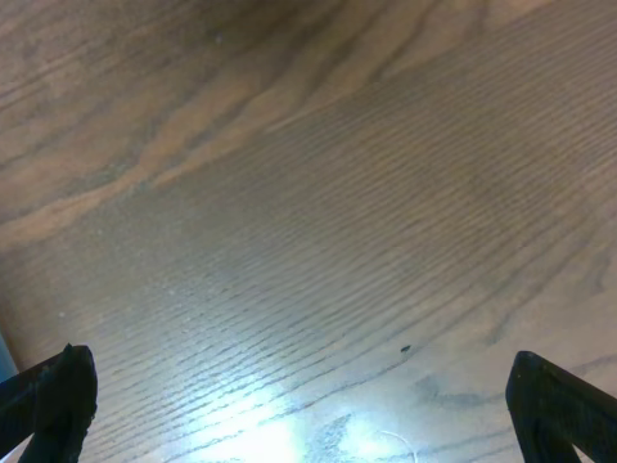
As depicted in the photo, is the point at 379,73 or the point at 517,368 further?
the point at 379,73

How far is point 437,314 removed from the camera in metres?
0.263

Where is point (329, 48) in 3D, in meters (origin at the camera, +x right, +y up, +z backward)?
(0.012, 0.108, -0.244)

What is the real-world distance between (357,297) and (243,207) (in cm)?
8.9

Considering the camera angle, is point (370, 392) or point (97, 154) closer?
point (97, 154)

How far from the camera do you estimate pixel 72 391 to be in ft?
0.279

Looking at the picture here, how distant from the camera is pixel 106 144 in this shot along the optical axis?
241 mm

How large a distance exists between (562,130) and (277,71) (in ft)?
0.584

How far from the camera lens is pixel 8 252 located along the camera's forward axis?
0.243 m

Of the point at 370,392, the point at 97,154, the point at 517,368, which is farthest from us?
the point at 370,392

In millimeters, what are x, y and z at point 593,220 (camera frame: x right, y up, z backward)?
(179, 7, -263)

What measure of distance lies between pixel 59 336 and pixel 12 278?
44 millimetres

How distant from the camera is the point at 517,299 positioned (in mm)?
265

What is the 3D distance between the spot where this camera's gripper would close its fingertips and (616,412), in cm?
5.9

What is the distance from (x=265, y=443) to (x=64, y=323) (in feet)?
0.474

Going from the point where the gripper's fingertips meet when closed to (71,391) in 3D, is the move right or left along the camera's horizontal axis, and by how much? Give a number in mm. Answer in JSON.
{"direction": "left", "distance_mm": 47}

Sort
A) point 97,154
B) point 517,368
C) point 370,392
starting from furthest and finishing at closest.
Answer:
point 370,392, point 97,154, point 517,368

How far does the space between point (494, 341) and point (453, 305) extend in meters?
0.037

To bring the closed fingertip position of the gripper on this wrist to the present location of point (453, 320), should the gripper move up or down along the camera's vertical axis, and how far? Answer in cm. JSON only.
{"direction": "down", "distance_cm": 2.2}

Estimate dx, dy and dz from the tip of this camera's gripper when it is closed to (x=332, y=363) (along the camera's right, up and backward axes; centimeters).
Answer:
(1.7, -4.8, -16.7)

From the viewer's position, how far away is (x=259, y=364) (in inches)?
10.19

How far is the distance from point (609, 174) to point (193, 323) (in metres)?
0.275

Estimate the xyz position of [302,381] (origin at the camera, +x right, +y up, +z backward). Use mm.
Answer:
(-4, -94, -262)

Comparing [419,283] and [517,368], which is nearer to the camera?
[517,368]

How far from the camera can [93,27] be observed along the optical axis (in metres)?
0.235

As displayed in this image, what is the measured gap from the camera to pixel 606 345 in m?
0.271

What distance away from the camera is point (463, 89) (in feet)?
0.824
